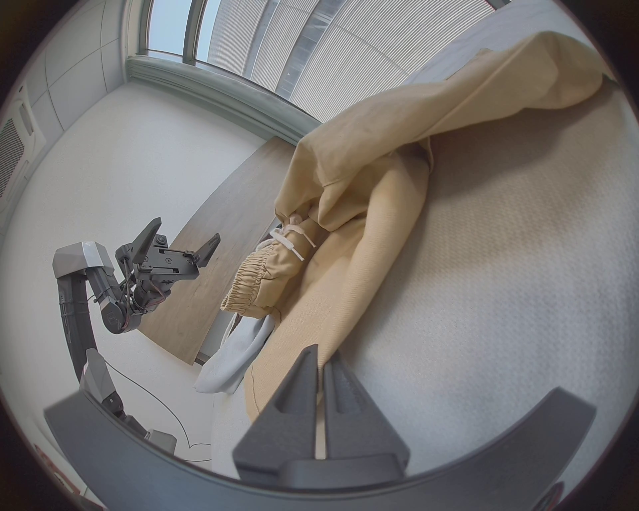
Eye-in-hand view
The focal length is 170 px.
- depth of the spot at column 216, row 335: 70.2 centimetres
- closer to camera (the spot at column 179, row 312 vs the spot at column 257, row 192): the spot at column 179, row 312
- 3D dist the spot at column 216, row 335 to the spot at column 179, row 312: 21.0 centimetres
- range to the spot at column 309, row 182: 15.9 centimetres
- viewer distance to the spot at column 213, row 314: 71.6 centimetres
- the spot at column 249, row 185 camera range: 96.1 centimetres
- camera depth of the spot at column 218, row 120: 104.7 centimetres
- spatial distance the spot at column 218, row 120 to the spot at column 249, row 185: 78.6 centimetres
